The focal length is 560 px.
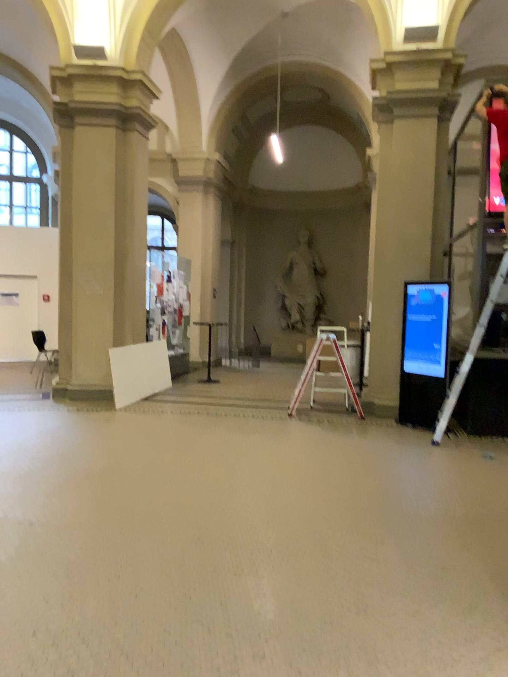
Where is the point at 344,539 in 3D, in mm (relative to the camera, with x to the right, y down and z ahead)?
(562, 1284, 3557)

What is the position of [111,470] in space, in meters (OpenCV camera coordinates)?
(-1.21, 1.13, 4.73)

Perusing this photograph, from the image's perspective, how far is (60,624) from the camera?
256cm

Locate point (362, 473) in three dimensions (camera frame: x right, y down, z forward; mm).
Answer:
(943, 1202, 4938)

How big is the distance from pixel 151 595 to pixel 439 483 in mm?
2783

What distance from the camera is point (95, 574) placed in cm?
302

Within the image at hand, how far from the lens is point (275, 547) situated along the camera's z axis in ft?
11.2

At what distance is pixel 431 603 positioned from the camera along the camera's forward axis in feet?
9.28

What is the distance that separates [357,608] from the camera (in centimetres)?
276

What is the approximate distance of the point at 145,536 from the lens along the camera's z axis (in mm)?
3500

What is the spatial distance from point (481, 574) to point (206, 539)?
5.28 feet

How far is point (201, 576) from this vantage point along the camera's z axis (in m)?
3.03

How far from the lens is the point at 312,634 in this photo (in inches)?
99.9

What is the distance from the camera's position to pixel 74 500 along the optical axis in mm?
4066
